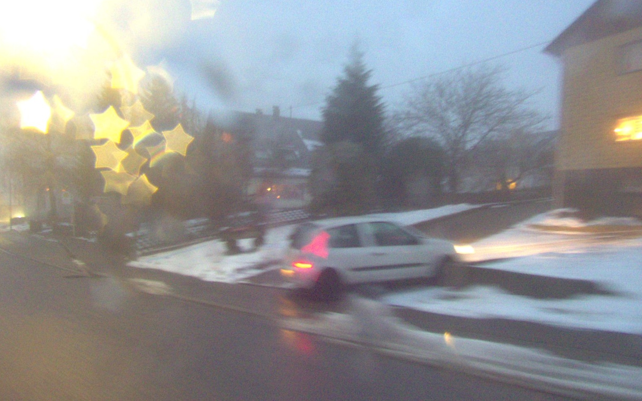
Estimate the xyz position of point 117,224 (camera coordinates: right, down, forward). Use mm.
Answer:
(-11614, 1349, 22692)

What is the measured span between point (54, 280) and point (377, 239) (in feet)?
28.4

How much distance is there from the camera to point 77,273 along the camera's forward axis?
11.9 meters

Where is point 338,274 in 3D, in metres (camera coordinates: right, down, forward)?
(0.31, 1.28, 7.19)

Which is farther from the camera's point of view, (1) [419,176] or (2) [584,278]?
(1) [419,176]

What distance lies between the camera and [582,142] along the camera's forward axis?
62.2 feet

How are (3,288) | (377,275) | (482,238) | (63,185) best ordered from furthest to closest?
(63,185) > (482,238) > (3,288) > (377,275)

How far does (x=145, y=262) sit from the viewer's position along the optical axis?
1286 cm

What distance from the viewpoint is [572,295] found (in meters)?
5.90

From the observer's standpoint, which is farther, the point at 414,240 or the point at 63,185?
the point at 63,185

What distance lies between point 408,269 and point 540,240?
7042 mm

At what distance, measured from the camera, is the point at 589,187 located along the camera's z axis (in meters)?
18.6

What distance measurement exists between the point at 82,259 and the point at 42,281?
14.7 ft

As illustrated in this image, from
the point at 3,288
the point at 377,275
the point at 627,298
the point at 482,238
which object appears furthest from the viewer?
the point at 482,238

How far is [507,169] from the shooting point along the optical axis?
993 inches

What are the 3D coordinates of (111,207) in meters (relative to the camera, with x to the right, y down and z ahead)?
(-11.82, 0.39, 22.54)

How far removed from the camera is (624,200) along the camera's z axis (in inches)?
690

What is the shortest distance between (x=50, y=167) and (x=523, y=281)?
132ft

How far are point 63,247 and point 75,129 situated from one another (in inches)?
826

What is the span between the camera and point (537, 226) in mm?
14503

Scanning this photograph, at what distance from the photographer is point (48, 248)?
21939 millimetres

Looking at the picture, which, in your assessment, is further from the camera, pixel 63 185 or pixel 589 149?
pixel 63 185

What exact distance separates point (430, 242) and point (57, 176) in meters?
40.4
